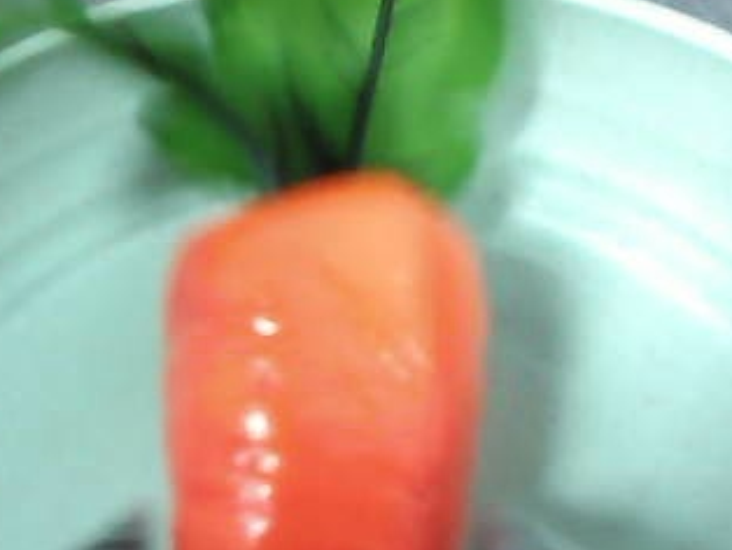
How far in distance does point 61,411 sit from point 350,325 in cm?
6.6

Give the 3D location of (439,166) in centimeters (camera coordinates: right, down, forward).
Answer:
(0.9, -1.4, 13.6)

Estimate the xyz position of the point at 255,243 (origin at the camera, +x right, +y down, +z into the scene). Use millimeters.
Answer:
(-12, -4, 118)

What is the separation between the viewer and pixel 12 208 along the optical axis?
16.7cm

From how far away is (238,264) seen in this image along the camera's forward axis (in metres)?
0.117

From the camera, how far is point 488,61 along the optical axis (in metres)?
0.138

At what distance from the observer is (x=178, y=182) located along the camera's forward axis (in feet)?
0.561

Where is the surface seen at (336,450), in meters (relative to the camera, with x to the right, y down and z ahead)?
(-0.003, 0.019, 0.109)

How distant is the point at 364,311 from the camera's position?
0.114 meters

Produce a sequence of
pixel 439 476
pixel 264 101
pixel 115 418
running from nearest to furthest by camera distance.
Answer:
pixel 439 476 < pixel 264 101 < pixel 115 418

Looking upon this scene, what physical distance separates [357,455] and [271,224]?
0.028 meters

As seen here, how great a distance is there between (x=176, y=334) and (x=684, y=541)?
0.242 feet

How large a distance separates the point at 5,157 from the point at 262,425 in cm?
7.4

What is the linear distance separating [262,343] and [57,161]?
0.223 ft

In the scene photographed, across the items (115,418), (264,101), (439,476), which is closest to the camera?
(439,476)

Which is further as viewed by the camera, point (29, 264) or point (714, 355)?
point (29, 264)

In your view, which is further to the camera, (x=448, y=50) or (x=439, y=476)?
(x=448, y=50)

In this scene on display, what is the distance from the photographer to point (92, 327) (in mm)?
164

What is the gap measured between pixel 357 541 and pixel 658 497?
0.179ft

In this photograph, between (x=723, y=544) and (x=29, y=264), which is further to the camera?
(x=29, y=264)

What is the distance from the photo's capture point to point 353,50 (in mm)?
133

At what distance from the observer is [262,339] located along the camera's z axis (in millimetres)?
113

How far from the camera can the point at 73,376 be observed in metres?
0.161
